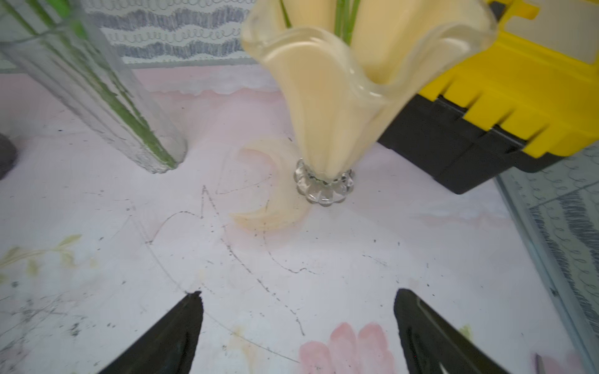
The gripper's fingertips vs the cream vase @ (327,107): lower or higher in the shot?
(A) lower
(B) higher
A
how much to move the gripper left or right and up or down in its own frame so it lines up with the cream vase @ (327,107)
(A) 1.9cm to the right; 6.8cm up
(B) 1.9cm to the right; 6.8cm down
A
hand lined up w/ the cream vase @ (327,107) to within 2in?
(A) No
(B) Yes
A
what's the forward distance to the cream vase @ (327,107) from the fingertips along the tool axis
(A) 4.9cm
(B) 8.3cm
B
